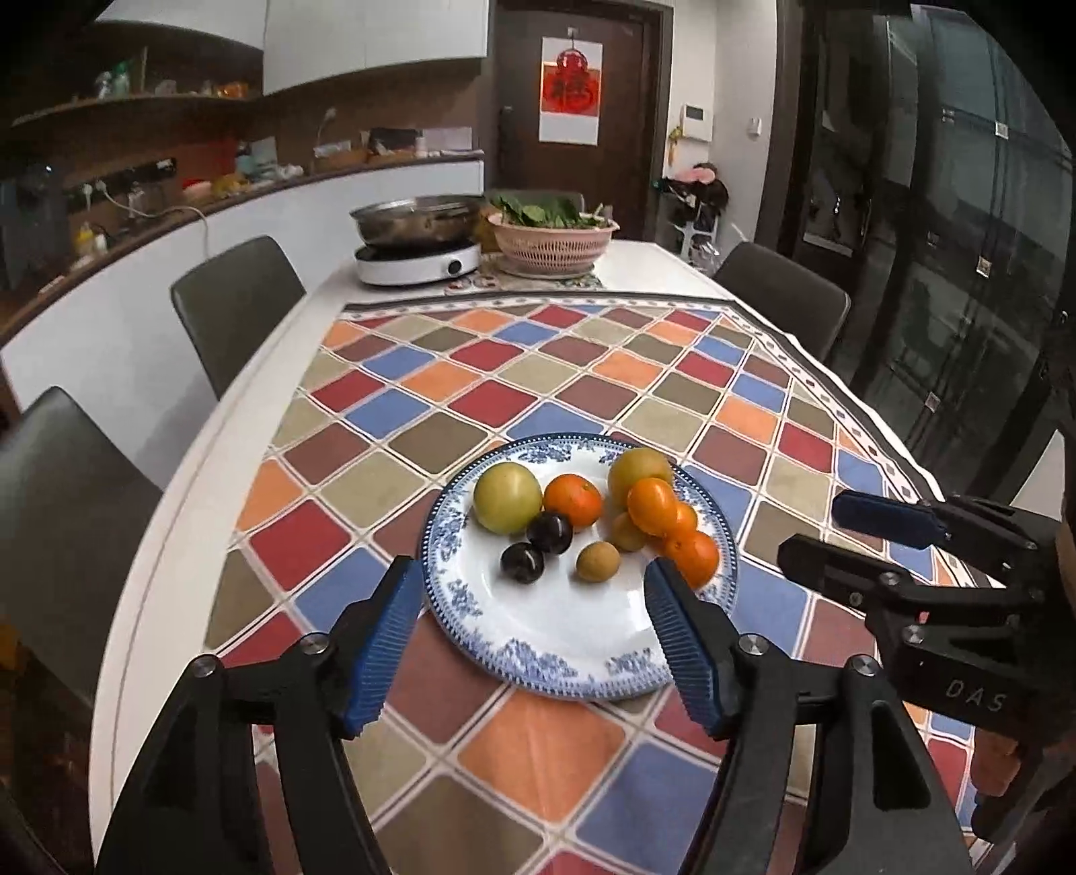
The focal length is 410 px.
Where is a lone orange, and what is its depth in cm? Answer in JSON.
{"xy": [570, 499], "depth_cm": 27.4}
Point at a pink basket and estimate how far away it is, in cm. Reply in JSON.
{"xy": [552, 241], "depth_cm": 63.6}
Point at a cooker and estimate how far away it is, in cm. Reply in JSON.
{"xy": [418, 260], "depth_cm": 63.1}
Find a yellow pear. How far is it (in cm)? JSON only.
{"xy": [639, 468], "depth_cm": 28.2}
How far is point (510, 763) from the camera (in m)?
0.174
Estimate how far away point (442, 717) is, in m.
0.192
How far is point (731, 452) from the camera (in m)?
0.368
